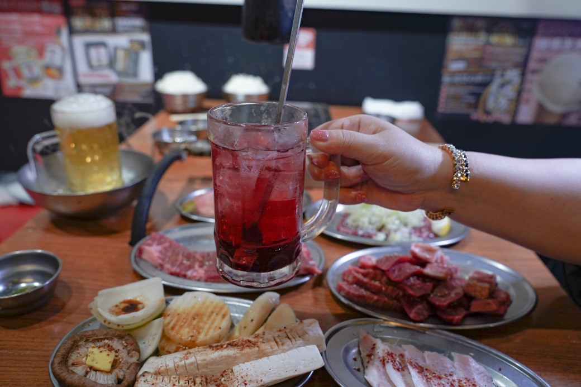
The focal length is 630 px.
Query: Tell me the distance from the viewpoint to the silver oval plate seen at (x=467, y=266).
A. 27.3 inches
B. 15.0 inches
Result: A
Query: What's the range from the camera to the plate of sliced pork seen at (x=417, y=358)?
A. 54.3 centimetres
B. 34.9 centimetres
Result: A
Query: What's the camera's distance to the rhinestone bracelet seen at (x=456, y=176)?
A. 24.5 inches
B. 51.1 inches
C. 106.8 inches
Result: A
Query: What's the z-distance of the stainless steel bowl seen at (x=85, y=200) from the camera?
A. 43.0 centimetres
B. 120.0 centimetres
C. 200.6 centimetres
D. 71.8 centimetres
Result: D
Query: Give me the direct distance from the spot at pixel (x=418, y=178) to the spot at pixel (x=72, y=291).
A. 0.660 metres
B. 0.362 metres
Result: B
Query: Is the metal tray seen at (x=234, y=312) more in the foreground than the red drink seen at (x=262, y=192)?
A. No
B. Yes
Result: A
